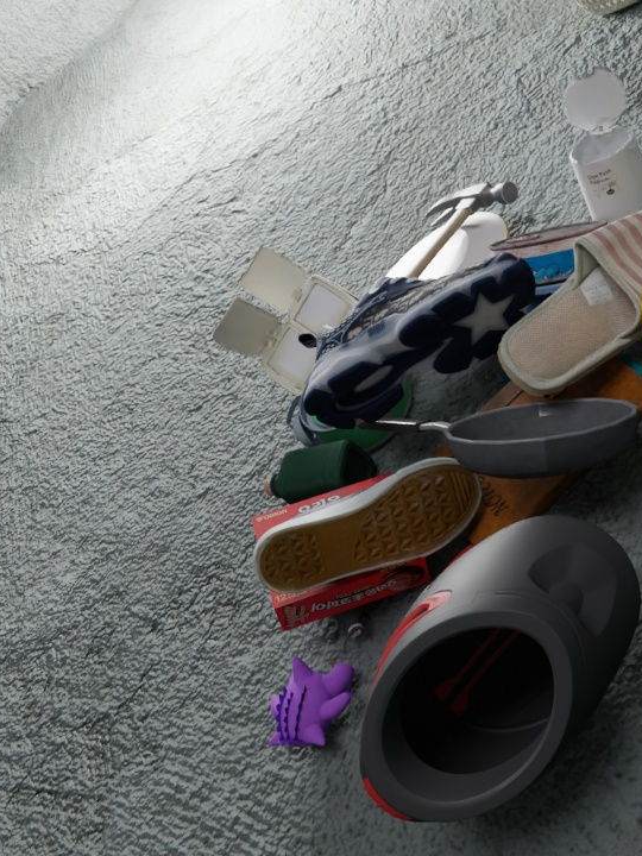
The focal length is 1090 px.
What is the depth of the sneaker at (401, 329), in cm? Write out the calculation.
Opposite edges: (299, 396), (530, 267)
Real span across the line of sight ≈ 27.1 cm
Span in pixels = √((530 - 299)² + (396 - 267)²) = 265 px
Distance = focal length × real span / span in pixels = 1090 × 27.1 / 265 = 111.5 cm
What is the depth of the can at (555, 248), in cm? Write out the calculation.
Opposite edges: (491, 245), (603, 225)
Real span across the line of sight ≈ 12.3 cm
Span in pixels = √((603 - 491)² + (245 - 225)²) = 114 px
Distance = focal length × real span / span in pixels = 1090 × 12.3 / 114 = 117.6 cm
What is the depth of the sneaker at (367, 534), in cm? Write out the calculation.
Opposite edges: (260, 580), (479, 481)
Real span across the line of sight ≈ 23.5 cm
Span in pixels = √((479 - 260)² + (580 - 481)²) = 240 px
Distance = focal length × real span / span in pixels = 1090 × 23.5 / 240 = 106.7 cm
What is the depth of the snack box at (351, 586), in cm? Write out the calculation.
Opposite edges: (274, 612), (426, 560)
Real span across the line of sight ≈ 16.4 cm
Span in pixels = √((426 - 274)² + (612 - 560)²) = 161 px
Distance = focal length × real span / span in pixels = 1090 × 16.4 / 161 = 111.0 cm
